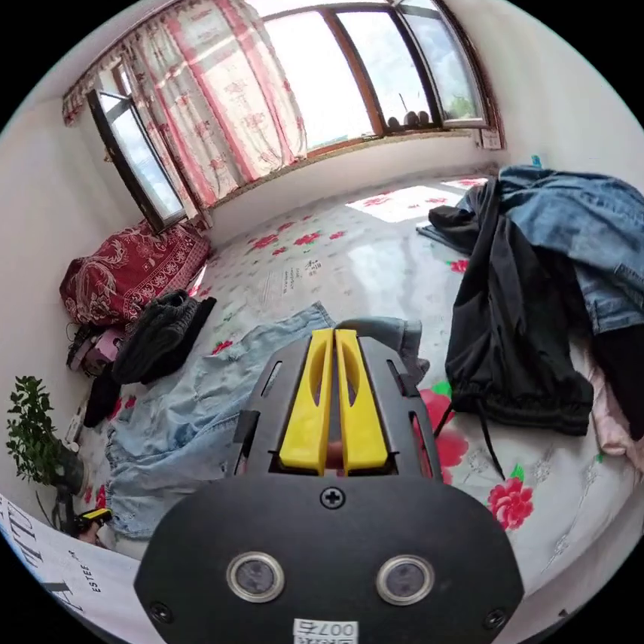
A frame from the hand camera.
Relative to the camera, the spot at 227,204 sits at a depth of one hundred thirty-three centimetres.
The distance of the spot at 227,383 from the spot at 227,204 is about one hundred forty centimetres.
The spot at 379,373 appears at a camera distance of nine centimetres.
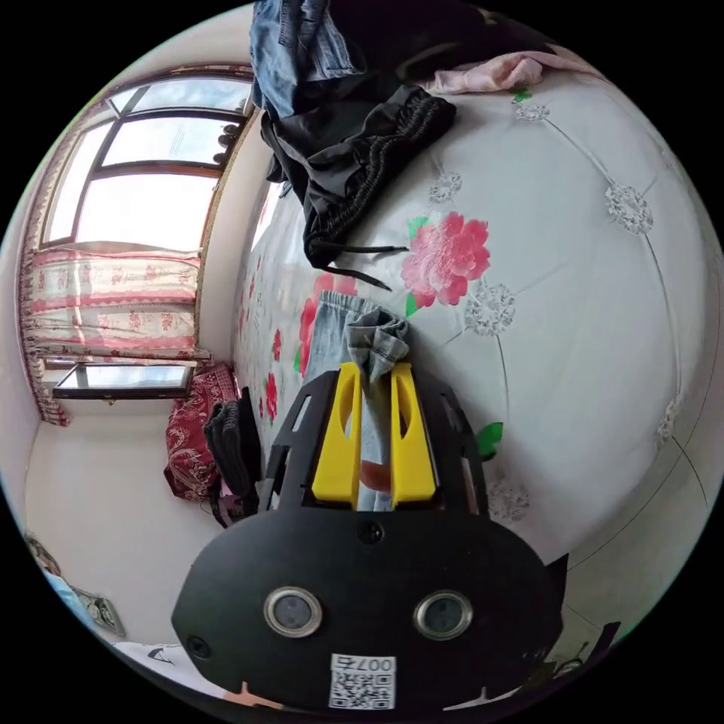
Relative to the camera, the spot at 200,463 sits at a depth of ninety-four centimetres.
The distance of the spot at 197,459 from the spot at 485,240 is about one hundred forty-eight centimetres.
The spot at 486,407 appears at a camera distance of eleven centimetres.
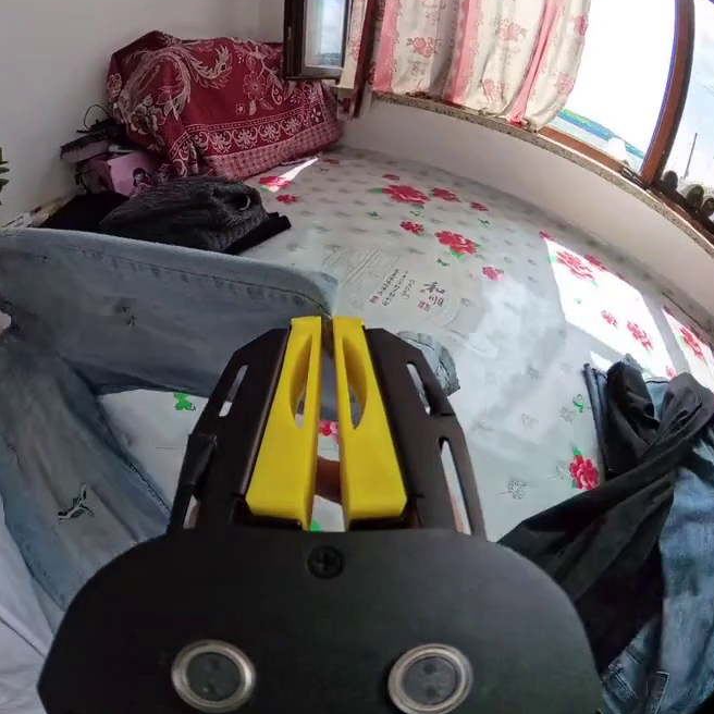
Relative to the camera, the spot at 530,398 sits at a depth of fifty-seven centimetres.
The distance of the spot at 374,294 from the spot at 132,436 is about fifty-seven centimetres.
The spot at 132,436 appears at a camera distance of thirty-nine centimetres.
